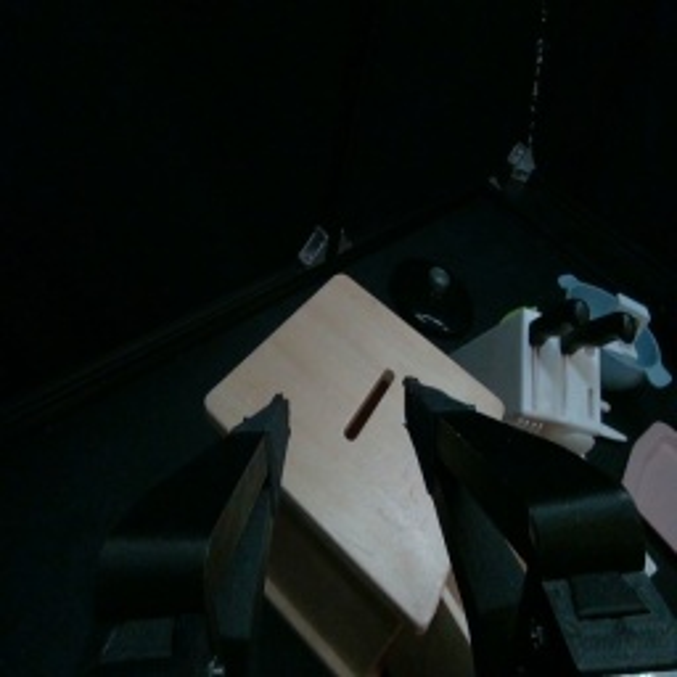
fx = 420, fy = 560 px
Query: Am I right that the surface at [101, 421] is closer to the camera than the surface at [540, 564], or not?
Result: Nope.
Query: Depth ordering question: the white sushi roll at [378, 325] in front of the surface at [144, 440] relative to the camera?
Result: I can't answer that: there isn't a white sushi roll in the photo.
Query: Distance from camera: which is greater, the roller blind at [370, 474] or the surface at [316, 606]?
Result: I can't answer that: there isn't a roller blind in the photo.
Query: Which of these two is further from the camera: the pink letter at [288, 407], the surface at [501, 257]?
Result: There isn't a pink letter in this view.
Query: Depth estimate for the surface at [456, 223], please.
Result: Approximately 0.634 m.
